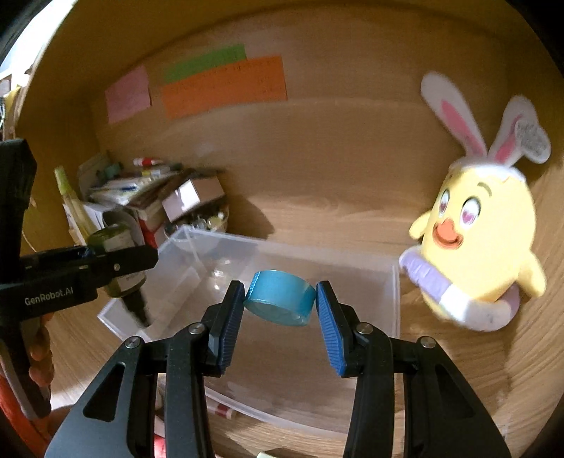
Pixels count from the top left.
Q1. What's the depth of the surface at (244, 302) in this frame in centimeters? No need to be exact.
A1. 11

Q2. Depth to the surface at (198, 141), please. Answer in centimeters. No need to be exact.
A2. 31

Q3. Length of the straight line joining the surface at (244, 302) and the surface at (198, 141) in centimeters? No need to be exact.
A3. 29

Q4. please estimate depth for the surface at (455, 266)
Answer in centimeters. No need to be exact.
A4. 15

